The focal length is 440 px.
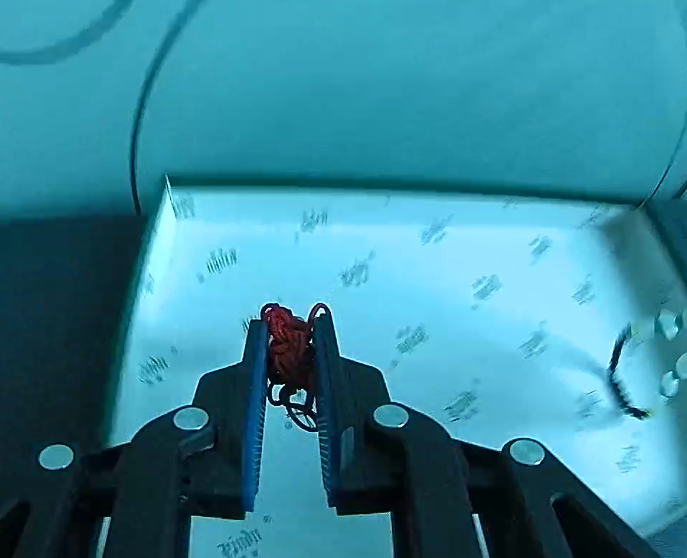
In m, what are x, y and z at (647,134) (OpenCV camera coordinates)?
(0.274, -0.114, 0.307)

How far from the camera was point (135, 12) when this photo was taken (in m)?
0.172

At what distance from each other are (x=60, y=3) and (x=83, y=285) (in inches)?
6.15

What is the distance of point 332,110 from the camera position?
0.246 meters

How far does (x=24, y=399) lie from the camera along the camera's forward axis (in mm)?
175

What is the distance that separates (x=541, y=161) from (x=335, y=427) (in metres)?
0.300

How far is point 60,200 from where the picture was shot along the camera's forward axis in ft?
0.851

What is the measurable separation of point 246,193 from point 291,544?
0.591 feet

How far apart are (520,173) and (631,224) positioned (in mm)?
97

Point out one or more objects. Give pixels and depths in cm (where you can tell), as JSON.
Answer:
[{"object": "red cord bracelet", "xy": [287, 344]}, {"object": "open box", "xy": [359, 258], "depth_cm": 25.4}]

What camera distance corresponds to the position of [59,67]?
18.3 cm

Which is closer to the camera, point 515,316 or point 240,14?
point 240,14

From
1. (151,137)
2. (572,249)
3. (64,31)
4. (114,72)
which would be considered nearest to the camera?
(64,31)

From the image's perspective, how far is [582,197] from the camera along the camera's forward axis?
35.7cm

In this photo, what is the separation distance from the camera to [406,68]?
22.9 centimetres

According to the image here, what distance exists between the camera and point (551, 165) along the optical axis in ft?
1.038

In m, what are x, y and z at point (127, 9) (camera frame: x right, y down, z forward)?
(-0.105, -0.131, 0.168)

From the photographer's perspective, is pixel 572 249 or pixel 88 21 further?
pixel 572 249
